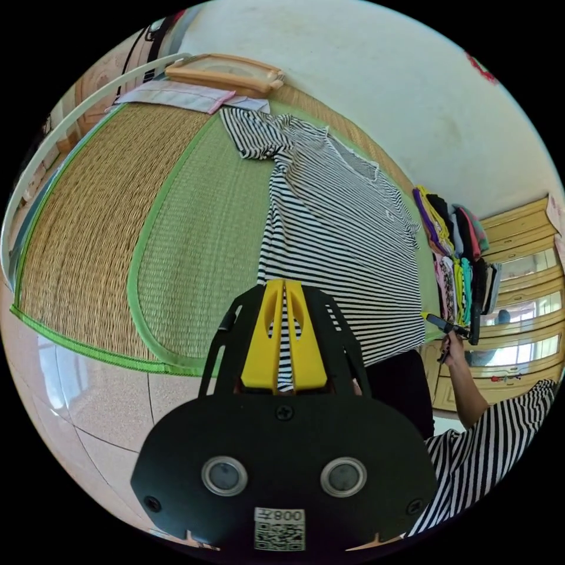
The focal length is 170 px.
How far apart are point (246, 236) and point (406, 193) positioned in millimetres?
1208

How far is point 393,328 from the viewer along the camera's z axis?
48.3cm

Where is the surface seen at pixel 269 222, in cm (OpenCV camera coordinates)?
(-3.2, -12.8, 30.9)

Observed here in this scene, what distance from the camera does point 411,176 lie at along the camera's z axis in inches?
38.87

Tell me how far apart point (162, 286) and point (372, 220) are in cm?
63.5

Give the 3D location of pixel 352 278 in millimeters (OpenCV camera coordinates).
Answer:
(174, -24, 410)

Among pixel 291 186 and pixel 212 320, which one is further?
pixel 291 186

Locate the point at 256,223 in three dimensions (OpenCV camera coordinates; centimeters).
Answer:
(-5.8, -12.3, 30.5)

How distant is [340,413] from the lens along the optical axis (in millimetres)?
46

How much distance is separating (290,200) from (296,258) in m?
0.137

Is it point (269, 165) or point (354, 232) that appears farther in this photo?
point (354, 232)

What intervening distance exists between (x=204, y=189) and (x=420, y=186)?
1.501m

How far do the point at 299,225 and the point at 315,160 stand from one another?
0.906 ft

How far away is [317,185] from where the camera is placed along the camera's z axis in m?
0.409

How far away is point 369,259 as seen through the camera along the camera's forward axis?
46.8 cm

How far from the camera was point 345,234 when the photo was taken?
42.5 centimetres

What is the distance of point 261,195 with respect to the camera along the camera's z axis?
322mm

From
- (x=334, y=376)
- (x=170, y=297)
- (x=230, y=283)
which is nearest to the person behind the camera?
(x=334, y=376)

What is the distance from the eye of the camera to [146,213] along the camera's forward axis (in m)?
0.209

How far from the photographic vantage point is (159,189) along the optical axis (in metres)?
0.223

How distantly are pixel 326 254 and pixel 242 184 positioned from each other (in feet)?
0.810

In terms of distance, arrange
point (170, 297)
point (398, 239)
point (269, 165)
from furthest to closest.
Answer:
point (398, 239) → point (269, 165) → point (170, 297)

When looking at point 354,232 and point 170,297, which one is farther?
point 354,232
